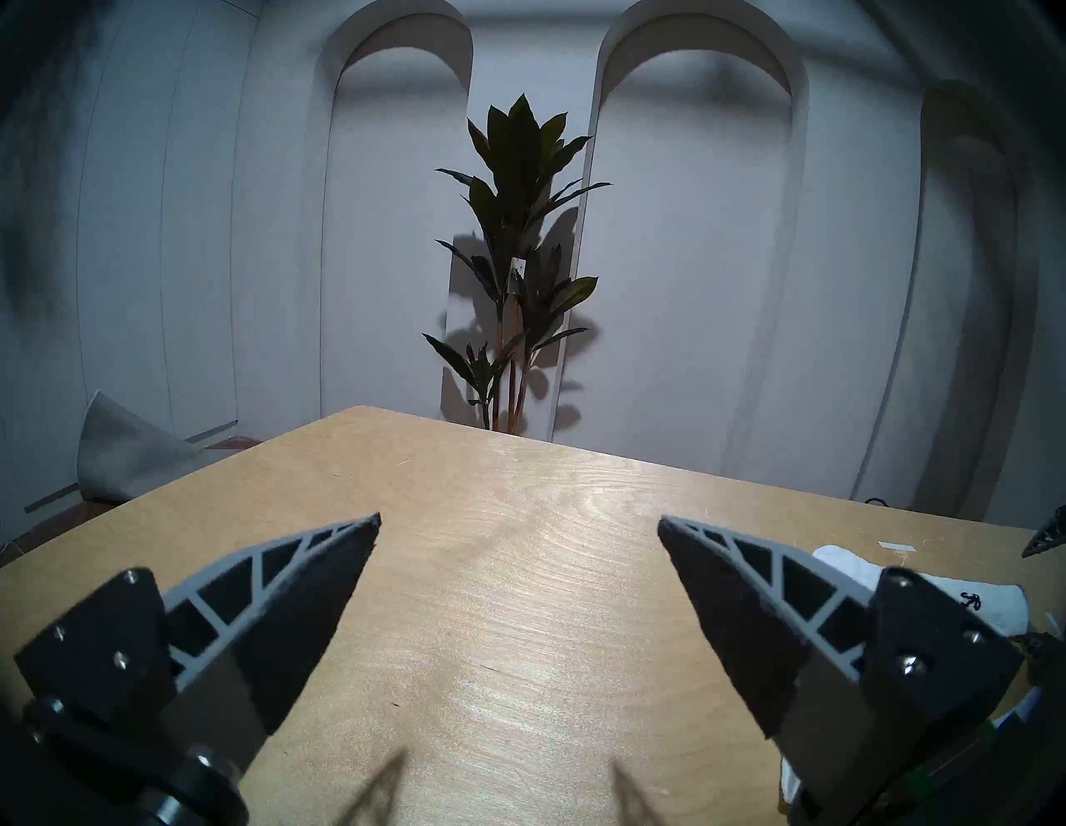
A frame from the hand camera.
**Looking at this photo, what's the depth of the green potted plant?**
1.211 m

